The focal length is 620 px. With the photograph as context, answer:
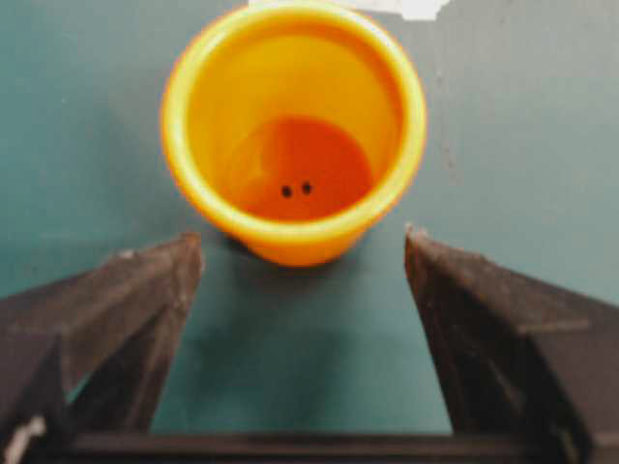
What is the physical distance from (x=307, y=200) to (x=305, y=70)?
39mm

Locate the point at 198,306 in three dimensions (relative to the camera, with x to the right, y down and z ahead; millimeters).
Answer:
(-28, 23, 176)

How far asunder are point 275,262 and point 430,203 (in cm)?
5.0

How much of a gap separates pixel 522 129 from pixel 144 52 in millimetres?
124

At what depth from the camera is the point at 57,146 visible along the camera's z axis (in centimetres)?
19.2

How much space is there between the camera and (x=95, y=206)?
0.186 metres

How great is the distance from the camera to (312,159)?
18.2cm

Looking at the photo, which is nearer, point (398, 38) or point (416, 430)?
point (416, 430)

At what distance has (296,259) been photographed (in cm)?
15.7

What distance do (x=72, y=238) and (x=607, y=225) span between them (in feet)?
0.523

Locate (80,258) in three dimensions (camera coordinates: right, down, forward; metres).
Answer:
(-0.064, 0.009, 0.181)

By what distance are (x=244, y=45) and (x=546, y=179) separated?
103mm

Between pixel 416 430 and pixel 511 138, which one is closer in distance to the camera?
pixel 416 430

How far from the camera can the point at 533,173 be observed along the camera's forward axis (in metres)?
0.188

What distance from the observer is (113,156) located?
0.191 meters

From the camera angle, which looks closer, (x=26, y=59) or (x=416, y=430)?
(x=416, y=430)

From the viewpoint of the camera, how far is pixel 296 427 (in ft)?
0.545

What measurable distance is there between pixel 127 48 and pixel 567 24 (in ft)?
0.482

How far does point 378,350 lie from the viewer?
172mm

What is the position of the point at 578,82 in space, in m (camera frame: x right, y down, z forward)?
(0.091, -0.047, 0.198)

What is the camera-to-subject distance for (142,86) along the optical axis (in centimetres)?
19.9
